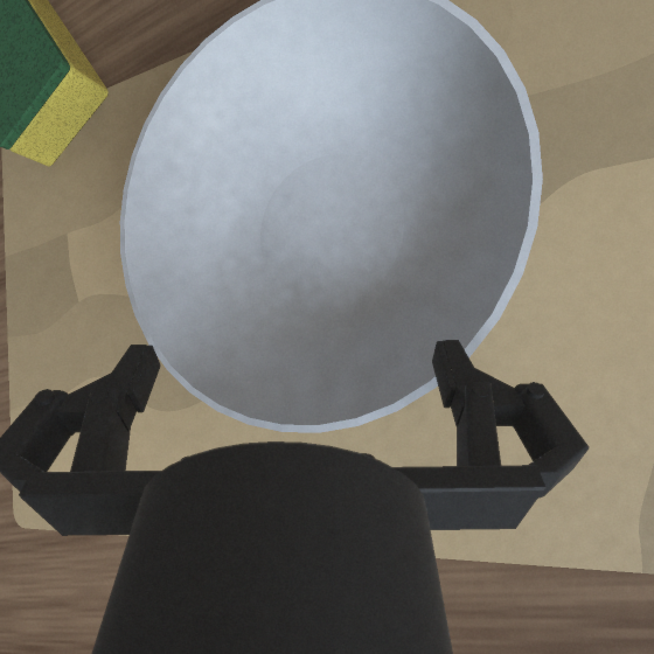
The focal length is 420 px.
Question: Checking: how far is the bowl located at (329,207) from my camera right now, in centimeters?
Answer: About 21.6 centimeters

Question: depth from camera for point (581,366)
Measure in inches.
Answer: About 6.9 inches

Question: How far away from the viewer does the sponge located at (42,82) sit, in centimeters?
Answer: About 25.5 centimeters

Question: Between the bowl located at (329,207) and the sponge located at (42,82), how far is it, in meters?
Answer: About 0.197 meters

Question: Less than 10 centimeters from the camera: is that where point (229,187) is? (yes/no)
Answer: No

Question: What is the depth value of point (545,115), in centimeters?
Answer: About 18.5 centimeters

